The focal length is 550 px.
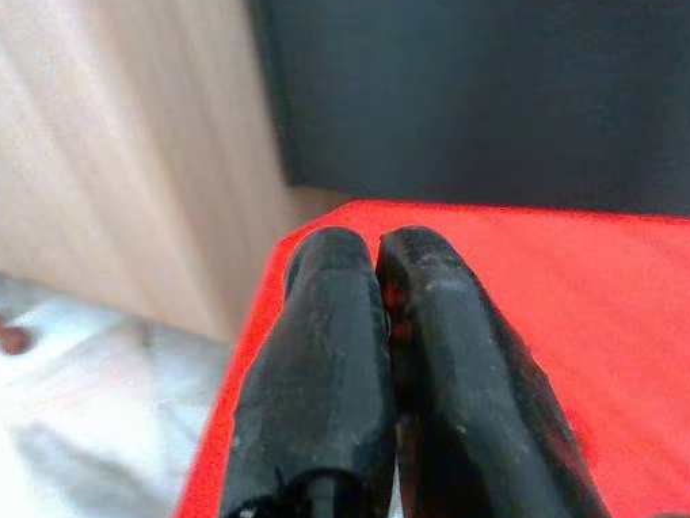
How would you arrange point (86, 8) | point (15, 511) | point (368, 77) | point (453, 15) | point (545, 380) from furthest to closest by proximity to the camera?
point (15, 511), point (368, 77), point (453, 15), point (86, 8), point (545, 380)

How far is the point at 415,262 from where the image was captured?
0.258 ft

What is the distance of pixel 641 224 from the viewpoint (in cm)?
27.3

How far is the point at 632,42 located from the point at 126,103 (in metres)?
0.396

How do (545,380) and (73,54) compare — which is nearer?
(545,380)

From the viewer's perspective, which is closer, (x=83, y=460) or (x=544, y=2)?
(x=544, y=2)

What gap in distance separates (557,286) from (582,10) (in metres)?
0.269

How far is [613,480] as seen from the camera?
188 mm

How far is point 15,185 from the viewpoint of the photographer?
0.583 metres

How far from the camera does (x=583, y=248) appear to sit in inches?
10.42

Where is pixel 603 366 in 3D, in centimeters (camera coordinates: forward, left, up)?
(21.9, -10.6, -4.4)

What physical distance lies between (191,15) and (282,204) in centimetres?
26.7

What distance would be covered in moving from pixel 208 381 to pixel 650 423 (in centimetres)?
63.3

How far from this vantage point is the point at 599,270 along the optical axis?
0.255 m

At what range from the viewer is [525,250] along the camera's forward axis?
10.52 inches

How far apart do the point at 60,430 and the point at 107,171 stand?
0.404m

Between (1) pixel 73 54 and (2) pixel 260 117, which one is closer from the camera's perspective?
(1) pixel 73 54

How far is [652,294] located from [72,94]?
43.6 cm

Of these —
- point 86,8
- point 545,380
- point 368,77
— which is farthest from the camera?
point 368,77

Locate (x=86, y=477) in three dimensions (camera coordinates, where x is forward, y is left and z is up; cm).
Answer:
(67.1, 31.4, -26.5)

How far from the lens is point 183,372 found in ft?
2.500

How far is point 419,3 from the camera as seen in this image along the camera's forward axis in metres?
0.445

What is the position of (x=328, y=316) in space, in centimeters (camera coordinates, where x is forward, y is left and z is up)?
(6.4, 0.2, -0.7)
